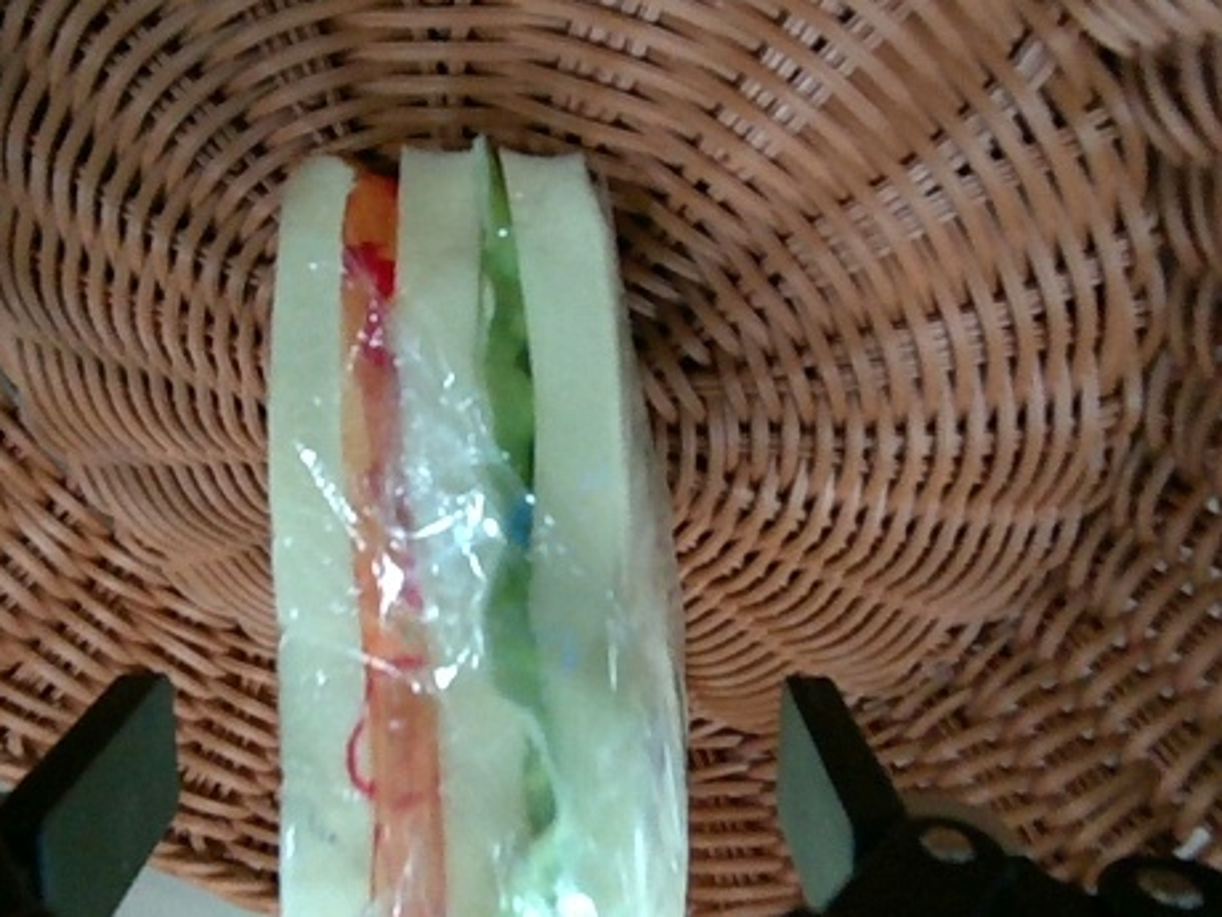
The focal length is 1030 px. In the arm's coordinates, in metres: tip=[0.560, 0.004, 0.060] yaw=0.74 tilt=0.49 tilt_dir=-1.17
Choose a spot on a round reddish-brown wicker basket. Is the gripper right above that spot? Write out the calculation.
Round reddish-brown wicker basket: pixel (965, 38)
Spot straight below the gripper: (486, 689)
Error right in the image ~ 0.060 m
Error up in the image ~ 0.093 m
Image right, in the arm's axes = (cos(yaw), sin(yaw)) = (cos(0.74), sin(0.74)) = (0.738, 0.674)
Image up, in the arm's axes = (-sin(yaw), cos(yaw)) = (-0.674, 0.738)
Move = error right * image right + error up * image up = 0.060 * (0.738, 0.674) + 0.093 * (-0.674, 0.738) = (-0.018, 0.109) m
Target = tip + move = (0.560, 0.004) + (-0.018, 0.109) = (0.542, 0.113) m
Distance to move = sqrt((-0.018)**2 + 0.109**2) = 0.110 m
Lined up (within 0.02 m)? 0.110 >= 0.02, so no
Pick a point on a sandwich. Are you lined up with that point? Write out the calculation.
Sandwich: pixel (482, 705)
Spot straight below the gripper: (486, 689)
Error right in the image ~ 0.005 m
Error up in the image ~ 0.024 m
Image right, in the arm's axes = (cos(yaw), sin(yaw)) = (cos(0.74), sin(0.74)) = (0.738, 0.674)
Image up, in the arm's axes = (-sin(yaw), cos(yaw)) = (-0.674, 0.738)
Move = error right * image right + error up * image up = 0.005 * (0.738, 0.674) + 0.024 * (-0.674, 0.738) = (-0.012, 0.021) m
Target = tip + move = (0.560, 0.004) + (-0.012, 0.021) = (0.548, 0.025) m
Distance to move = sqrt((-0.012)**2 + 0.021**2) = 0.024 m
Lined up (within 0.02 m)? 0.024 >= 0.02, so no
